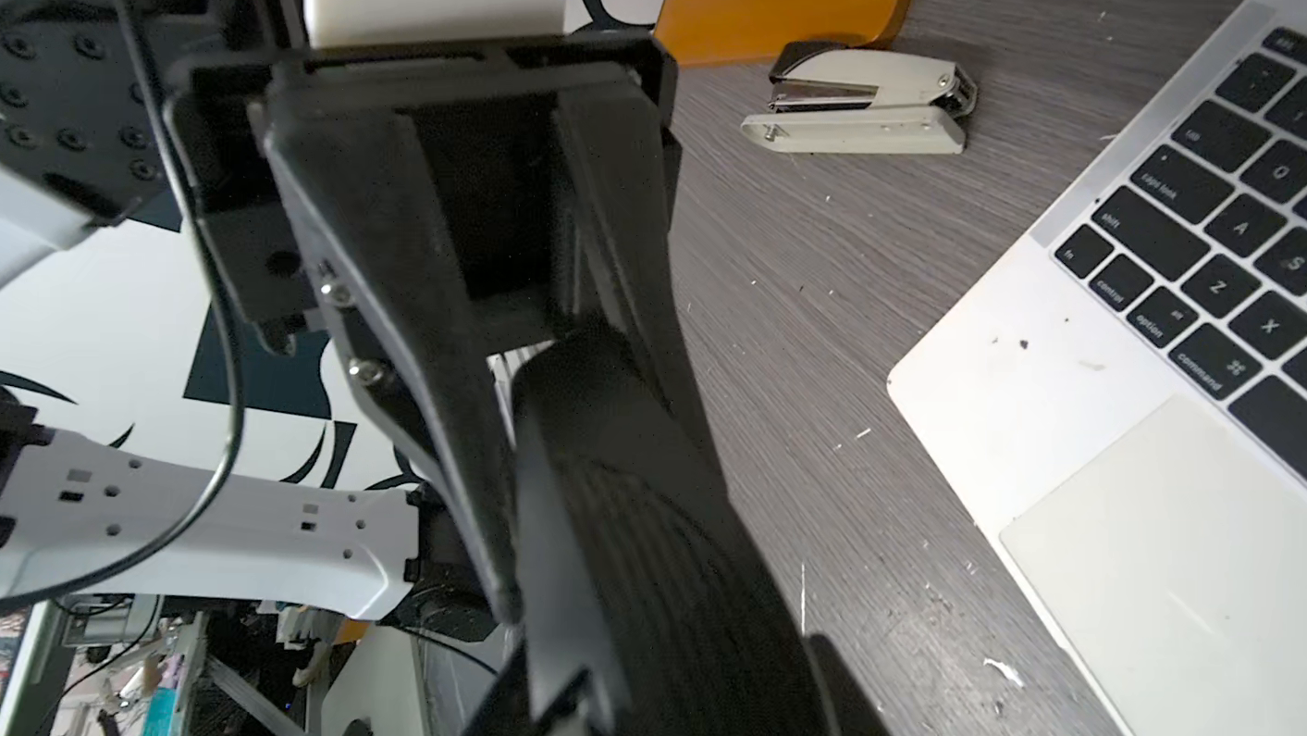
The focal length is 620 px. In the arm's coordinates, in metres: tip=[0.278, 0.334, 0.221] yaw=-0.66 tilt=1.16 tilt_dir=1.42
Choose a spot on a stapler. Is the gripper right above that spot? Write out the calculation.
Stapler: at (864, 109)
Going straight down, the gripper lands at: (1130, 657)
Gap right in the image ≈ -0.053 m
Gap up in the image ≈ 0.251 m
Image right, in the arm's axes = (cos(yaw), sin(yaw)) = (cos(-0.66), sin(-0.66)) = (0.790, -0.613)
Image up, in the arm's axes = (-sin(yaw), cos(yaw)) = (0.613, 0.790)
Move = gap right × image right + gap up × image up = -0.053 × (0.790, -0.613) + 0.251 × (0.613, 0.790) = (0.112, 0.231) m
Goal = tip + move = (0.278, 0.334) + (0.112, 0.231) = (0.390, 0.565) m
Length of the move = √(0.112² + 0.231²) = 0.257 m
Lined up (within 0.02 m)? 0.257 ≥ 0.02, so no
